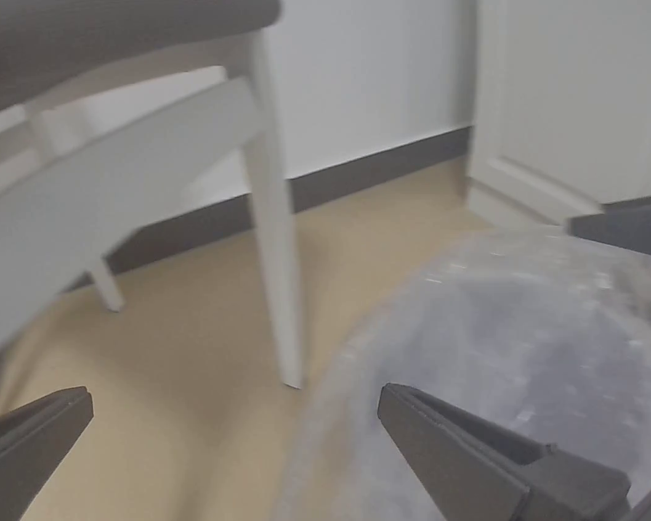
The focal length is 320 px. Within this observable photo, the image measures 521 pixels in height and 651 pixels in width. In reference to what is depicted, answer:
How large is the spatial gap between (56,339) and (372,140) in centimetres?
83.0

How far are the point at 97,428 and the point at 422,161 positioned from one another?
0.965m

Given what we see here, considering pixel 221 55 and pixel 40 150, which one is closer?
pixel 221 55

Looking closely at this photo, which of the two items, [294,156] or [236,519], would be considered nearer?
[236,519]

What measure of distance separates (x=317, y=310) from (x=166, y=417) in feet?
0.941

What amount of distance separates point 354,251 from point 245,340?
0.286 m

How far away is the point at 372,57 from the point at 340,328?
583 mm

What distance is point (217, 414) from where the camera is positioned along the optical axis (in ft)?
1.276

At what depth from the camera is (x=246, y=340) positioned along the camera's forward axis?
485mm

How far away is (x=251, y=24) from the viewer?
0.136m

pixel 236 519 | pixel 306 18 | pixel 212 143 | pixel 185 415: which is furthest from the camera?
pixel 306 18

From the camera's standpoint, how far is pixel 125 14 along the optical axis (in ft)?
0.221

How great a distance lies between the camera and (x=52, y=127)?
37.4 centimetres

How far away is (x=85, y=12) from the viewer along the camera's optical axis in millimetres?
55

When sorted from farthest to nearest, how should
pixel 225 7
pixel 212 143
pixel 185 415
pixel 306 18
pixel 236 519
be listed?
pixel 306 18 > pixel 185 415 > pixel 236 519 > pixel 212 143 > pixel 225 7

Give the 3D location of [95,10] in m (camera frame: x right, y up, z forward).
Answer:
(-0.060, 0.071, 0.057)

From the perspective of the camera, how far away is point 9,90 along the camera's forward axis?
4.3 centimetres

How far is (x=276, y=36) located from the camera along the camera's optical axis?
515 mm

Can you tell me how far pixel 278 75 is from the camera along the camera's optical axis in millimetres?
560

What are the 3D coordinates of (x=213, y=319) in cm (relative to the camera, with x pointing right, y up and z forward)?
(-18.6, -10.3, 51.5)

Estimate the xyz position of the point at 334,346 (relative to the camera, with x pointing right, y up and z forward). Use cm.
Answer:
(1.7, -12.9, 48.2)

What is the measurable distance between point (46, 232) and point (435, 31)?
3.073 ft

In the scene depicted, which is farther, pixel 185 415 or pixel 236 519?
pixel 185 415
